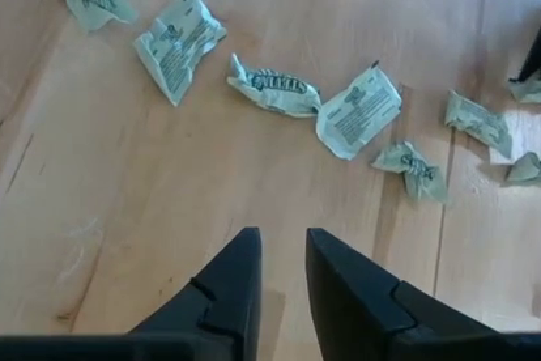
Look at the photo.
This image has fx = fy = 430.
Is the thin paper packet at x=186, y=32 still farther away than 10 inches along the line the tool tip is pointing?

no

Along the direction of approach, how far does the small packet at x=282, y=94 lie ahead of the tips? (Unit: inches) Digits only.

4.6

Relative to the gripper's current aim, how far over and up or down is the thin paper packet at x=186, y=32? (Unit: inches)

1.7 left; 1.9 up

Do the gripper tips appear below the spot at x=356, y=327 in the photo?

no

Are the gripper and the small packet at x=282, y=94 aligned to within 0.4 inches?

no

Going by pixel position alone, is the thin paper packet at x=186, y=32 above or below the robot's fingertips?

above

